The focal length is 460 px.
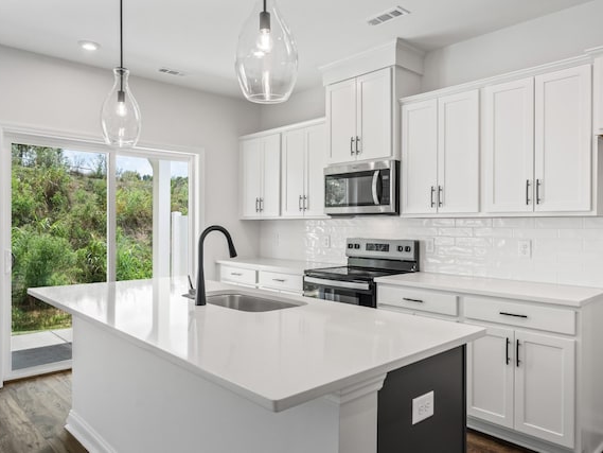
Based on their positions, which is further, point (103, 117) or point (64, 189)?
point (64, 189)

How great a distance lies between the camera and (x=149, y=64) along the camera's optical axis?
4136 mm

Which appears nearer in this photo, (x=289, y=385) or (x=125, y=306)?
(x=289, y=385)

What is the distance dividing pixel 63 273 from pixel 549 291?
12.7ft

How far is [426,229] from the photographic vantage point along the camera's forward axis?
378 centimetres

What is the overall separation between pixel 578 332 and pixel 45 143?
4215mm

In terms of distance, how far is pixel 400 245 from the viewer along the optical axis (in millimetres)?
3904

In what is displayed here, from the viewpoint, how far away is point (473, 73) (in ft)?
11.5

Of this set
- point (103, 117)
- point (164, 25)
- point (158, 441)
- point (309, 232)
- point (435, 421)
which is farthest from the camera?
point (309, 232)

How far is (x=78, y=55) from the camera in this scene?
393cm

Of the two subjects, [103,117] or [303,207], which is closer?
[103,117]

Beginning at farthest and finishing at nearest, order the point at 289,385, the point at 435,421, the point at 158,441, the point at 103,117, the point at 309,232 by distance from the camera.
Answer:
the point at 309,232, the point at 103,117, the point at 158,441, the point at 435,421, the point at 289,385

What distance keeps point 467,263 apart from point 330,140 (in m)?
1.55

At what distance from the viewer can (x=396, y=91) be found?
11.8 feet

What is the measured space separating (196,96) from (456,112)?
111 inches

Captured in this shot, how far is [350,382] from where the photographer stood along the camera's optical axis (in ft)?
4.00

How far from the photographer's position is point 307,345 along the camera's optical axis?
1.52m

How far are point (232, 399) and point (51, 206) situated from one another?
3.18 meters

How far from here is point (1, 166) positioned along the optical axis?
3731 millimetres

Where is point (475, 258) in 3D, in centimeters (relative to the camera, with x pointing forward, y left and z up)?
(345, -130, -24)

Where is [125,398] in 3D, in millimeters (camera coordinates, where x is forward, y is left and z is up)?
(2351, 887, -867)

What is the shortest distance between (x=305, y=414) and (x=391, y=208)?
2.40m

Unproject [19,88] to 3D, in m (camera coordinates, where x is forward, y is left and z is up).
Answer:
(3.80, 2.29, 1.12)
